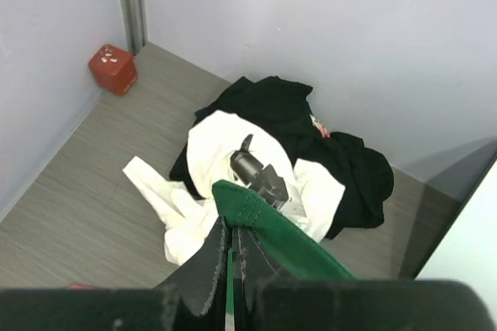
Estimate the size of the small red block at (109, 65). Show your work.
Real span ≈ 7.5 cm
Edge pixels: (96, 54), (132, 84)
Apparent span = sqrt((132 - 96)^2 + (84 - 54)^2) = 47 px
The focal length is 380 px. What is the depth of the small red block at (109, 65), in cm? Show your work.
Distance = focal length * real span / apparent span = 380 * 7.5 / 47 = 60.6 cm
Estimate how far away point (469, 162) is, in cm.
61.3
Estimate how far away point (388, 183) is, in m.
0.677
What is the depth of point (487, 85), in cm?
48.5
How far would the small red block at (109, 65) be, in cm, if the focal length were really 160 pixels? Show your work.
Distance = focal length * real span / apparent span = 160 * 7.5 / 47 = 25.5 cm
